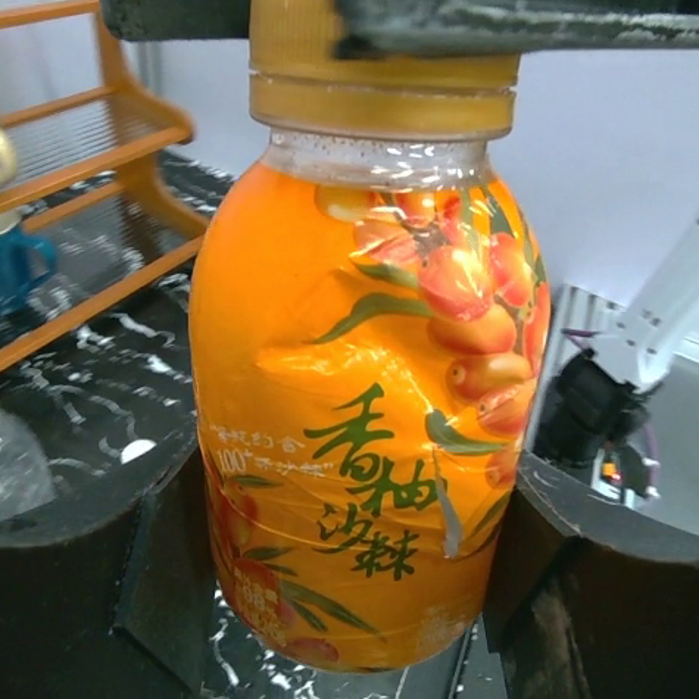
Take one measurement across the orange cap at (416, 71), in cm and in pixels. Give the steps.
Physical span ~ 3.5 cm
Edges: (252, 54), (514, 82)
Span in pixels = sqrt((514 - 252)**2 + (82 - 54)**2) = 263 px
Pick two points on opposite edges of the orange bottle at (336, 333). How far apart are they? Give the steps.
Physical span ~ 5.5 cm
Edges: (191, 302), (536, 376)
Span in pixels = sqrt((536 - 191)**2 + (376 - 302)**2) = 353 px
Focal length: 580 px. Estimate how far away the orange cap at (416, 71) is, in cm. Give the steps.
Depth = focal length * physical span / span in pixels = 580 * 3.5 / 263 = 7.7 cm
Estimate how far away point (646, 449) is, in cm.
67.0
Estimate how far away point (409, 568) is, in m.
0.10
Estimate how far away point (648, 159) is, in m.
0.71
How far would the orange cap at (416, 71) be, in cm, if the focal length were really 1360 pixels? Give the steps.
Depth = focal length * physical span / span in pixels = 1360 * 3.5 / 263 = 18.1 cm
